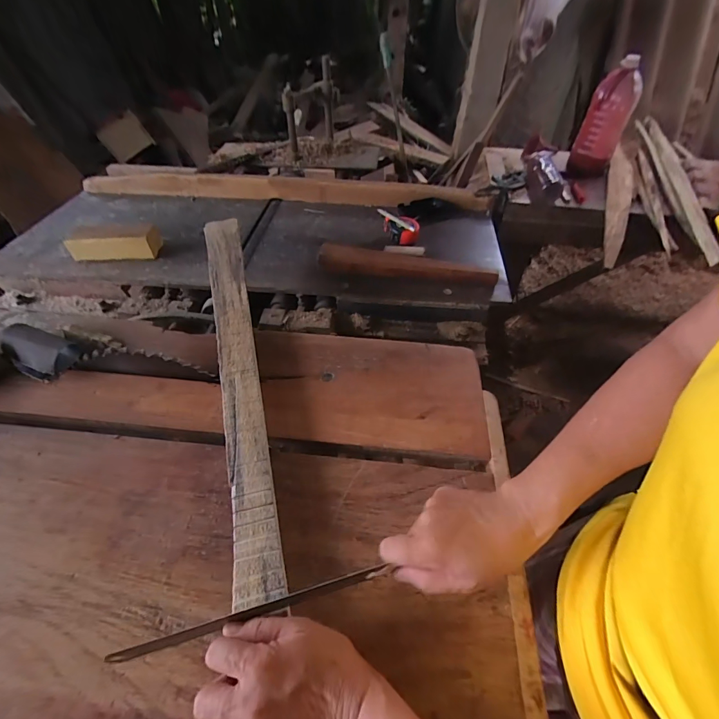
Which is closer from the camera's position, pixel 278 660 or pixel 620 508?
pixel 278 660

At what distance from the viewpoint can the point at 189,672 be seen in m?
0.302

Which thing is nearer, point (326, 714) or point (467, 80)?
point (326, 714)

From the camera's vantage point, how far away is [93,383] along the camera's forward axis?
0.502 m

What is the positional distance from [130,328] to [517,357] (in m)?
1.537

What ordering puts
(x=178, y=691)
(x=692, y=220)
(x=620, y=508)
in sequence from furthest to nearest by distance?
1. (x=692, y=220)
2. (x=620, y=508)
3. (x=178, y=691)

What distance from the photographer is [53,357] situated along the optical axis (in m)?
0.501

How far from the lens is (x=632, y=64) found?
1259 millimetres

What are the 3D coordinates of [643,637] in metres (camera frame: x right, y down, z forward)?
(0.174, 0.170, 0.230)

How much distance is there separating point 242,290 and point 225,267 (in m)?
0.079

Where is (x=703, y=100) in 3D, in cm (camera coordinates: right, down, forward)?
(180.6, -136.3, 196.8)

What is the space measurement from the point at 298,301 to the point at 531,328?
4.558 ft

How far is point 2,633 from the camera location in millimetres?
320

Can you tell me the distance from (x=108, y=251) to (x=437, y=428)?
786mm

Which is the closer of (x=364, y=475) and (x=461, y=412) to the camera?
(x=364, y=475)

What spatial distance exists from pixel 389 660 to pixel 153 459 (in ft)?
1.044

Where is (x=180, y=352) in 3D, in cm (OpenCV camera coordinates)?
(-25.7, -1.0, 53.8)

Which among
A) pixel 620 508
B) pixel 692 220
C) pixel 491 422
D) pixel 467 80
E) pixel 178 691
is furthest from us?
pixel 467 80

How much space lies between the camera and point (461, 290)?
72.5cm

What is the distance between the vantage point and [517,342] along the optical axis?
1.719 metres

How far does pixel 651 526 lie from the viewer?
226mm

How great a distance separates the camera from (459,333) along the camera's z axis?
2.351ft

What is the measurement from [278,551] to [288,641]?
79 mm
